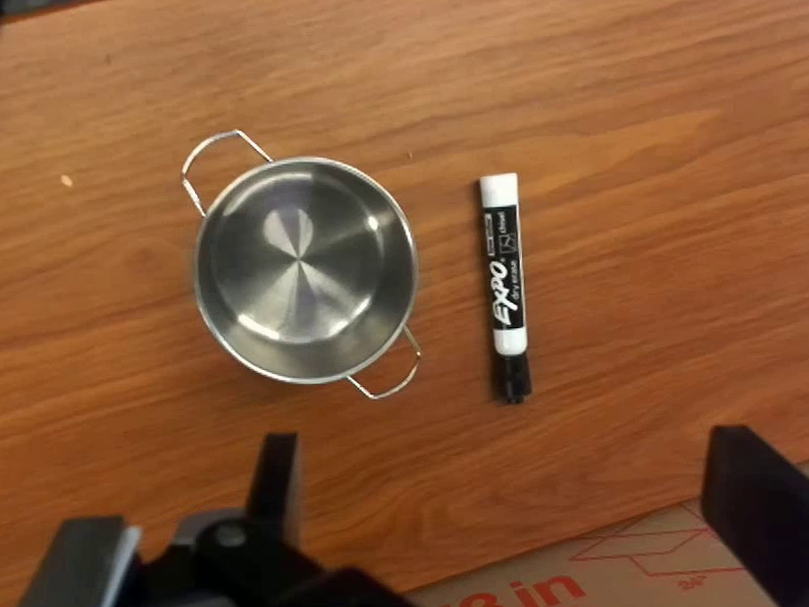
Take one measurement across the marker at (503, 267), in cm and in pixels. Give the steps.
Physical size ≈ 12.4 cm
Endpoints: (497, 173), (513, 404)
Size in pixels = √((513 - 497)² + (404 - 173)²) = 232 px
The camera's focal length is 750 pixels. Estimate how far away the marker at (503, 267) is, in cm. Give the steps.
Distance = focal length × physical size / size in pixels = 750 × 12.4 / 232 = 40.1 cm
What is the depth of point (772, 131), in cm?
41.4
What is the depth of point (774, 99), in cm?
41.0
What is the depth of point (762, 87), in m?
0.408
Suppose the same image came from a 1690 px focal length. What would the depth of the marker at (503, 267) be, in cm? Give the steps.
Distance = focal length × physical size / size in pixels = 1690 × 12.4 / 232 = 90.3 cm
